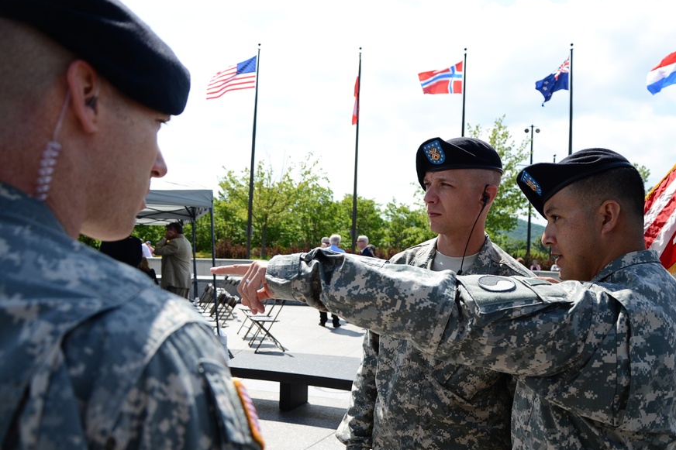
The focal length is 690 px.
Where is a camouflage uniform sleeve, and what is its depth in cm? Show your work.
Position in the image: (453, 310)
Edges: (267, 275), (601, 340)
Apparent size = √((601 - 267)² + (340 - 275)²) = 340 px
Real size ≈ 62.6 cm
Distance from the camera = focal length · real size / apparent size = 690 · 62.6 / 340 = 127.0 cm
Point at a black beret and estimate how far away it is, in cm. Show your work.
Position in the image: (565, 173)
Edges: (522, 189), (621, 155)
Apparent size = √((621 - 522)² + (189 - 155)²) = 105 px
Real size ≈ 21.6 cm
Distance from the camera = focal length · real size / apparent size = 690 · 21.6 / 105 = 141.9 cm
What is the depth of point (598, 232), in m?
1.41
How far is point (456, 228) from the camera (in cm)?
165.8
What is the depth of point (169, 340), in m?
1.01
